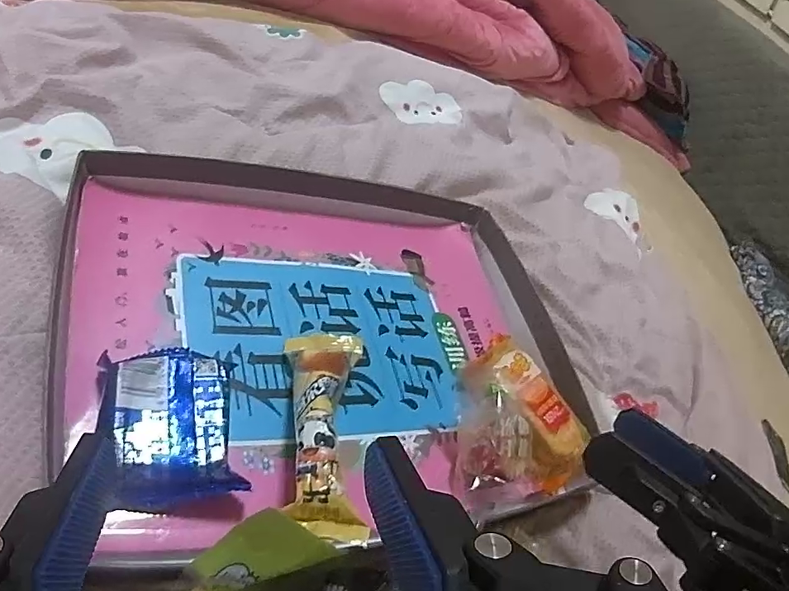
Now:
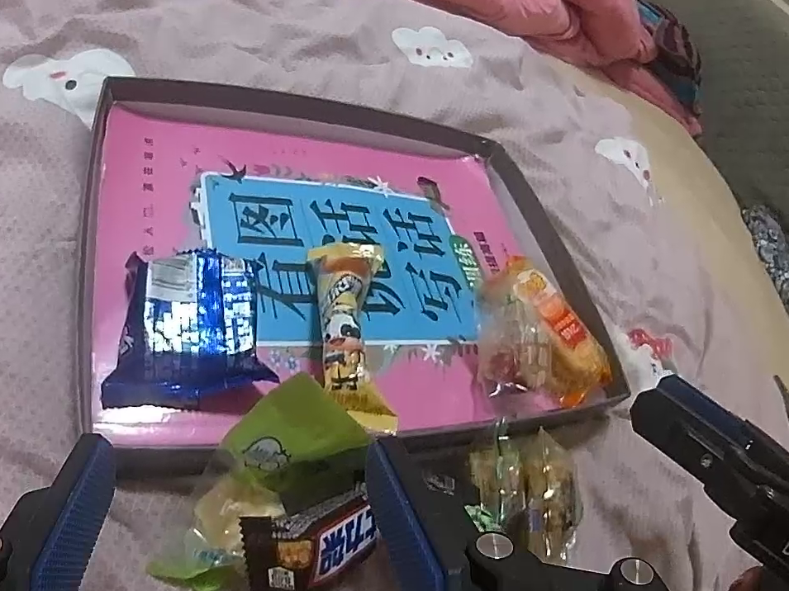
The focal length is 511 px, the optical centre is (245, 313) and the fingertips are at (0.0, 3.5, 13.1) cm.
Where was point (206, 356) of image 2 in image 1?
[177, 467]
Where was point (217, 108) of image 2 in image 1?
[195, 182]
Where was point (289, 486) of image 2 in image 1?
out of view
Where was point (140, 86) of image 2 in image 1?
[116, 160]
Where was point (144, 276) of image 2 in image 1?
[115, 381]
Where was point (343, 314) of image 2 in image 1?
[317, 420]
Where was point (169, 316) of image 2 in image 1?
[140, 426]
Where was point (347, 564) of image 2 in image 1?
out of view
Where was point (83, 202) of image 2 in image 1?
[54, 290]
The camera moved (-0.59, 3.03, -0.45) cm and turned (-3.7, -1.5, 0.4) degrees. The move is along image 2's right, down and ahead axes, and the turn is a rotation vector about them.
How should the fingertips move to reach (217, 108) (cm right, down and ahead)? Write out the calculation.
In image 1: (195, 182)
Lens distortion: too large to triangulate
Depth by eye ≈ 30.9 cm
Right of the camera ≈ -1.8 cm
Down from the camera ≈ -13.1 cm
Offset = (right, down, depth) − fingertips = (-1.8, -13.1, 30.9) − (0.0, 3.5, 13.1) = (-1.8, -16.6, 17.8) cm
Between the fingers? no
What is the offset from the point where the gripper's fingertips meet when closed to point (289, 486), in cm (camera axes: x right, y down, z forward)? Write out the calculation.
In image 1: out of view, so can't triangulate
Depth by eye ≈ 16.7 cm
Right of the camera ≈ 1.5 cm
Down from the camera ≈ 5.9 cm
Offset = (right, down, depth) − fingertips = (1.5, 5.9, 16.7) − (0.0, 3.5, 13.1) = (1.5, 2.4, 3.6) cm
Between the fingers? no
